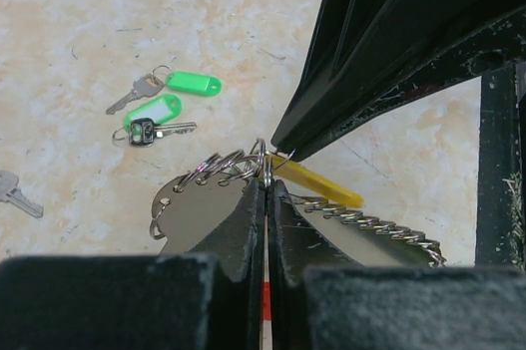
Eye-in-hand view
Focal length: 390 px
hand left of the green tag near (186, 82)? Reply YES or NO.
NO.
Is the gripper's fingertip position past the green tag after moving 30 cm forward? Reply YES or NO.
YES.
